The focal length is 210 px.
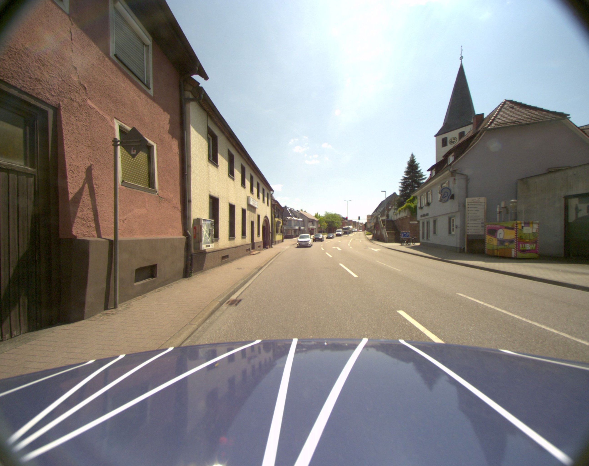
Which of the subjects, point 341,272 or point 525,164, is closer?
point 341,272

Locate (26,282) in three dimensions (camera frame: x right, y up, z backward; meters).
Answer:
(-3.75, -0.65, -2.89)

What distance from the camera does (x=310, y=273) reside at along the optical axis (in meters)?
8.22

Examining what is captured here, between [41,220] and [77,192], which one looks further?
[77,192]

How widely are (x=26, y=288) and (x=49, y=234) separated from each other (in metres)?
0.78

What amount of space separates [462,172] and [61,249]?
18249 millimetres

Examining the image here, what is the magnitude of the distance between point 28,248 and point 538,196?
63.1 ft

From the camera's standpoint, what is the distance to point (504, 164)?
12758 mm

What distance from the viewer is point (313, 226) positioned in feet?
259

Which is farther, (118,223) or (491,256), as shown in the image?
(491,256)

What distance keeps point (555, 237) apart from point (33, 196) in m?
18.8

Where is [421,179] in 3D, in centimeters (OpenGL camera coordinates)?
(2880, 1268, -4748)

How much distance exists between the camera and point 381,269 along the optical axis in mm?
8689

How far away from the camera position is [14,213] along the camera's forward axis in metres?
2.75

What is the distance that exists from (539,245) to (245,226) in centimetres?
1663

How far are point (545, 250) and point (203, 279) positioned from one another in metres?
17.0

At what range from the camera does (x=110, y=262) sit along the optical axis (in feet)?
12.1

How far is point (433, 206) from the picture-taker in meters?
18.4

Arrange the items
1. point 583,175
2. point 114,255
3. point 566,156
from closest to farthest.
point 114,255
point 583,175
point 566,156

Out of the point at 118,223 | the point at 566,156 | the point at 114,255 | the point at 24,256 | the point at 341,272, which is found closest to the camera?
the point at 24,256

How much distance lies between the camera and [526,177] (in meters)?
12.4

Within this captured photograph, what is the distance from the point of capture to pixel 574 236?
36.5ft

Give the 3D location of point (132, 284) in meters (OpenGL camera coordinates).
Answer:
(-3.48, -1.04, -4.41)
